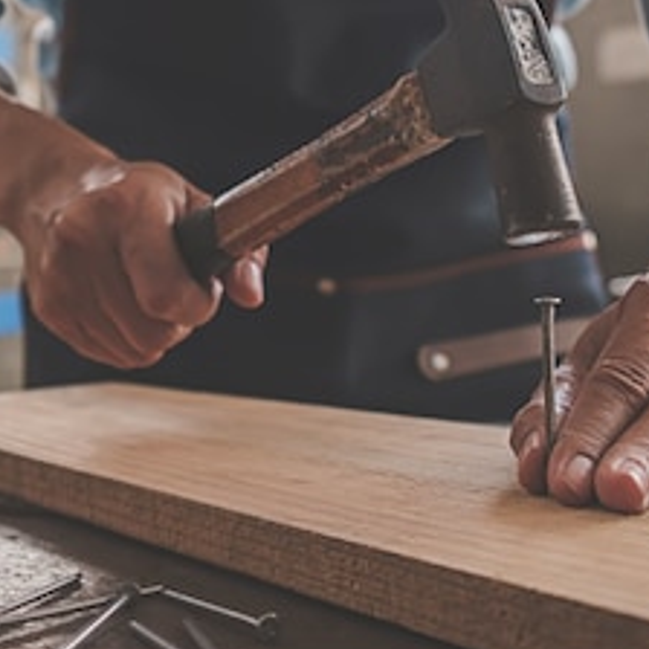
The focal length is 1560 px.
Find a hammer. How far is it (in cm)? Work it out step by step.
Position in the image: (424, 120)
Edges: (186, 262), (549, 42)
Size in pixels = √((549 − 186)² + (262 − 42)²) = 424 px
True size ≈ 13.7 cm
Distance from the camera = focal length × true size ÷ size in pixels = 1560 × 13.7 ÷ 424 = 50.4 cm
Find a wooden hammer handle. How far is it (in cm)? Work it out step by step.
Position in the image: (311, 181)
Edges: (183, 256), (427, 108)
Size in pixels = √((427 − 183)² + (256 − 108)²) = 285 px
True size ≈ 10.3 cm
Distance from the camera = focal length × true size ÷ size in pixels = 1560 × 10.3 ÷ 285 = 56.4 cm
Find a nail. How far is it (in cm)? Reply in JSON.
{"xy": [53, 612], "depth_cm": 45.8}
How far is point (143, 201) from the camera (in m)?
0.62
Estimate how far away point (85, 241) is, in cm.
63.1
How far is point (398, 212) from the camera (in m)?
0.78
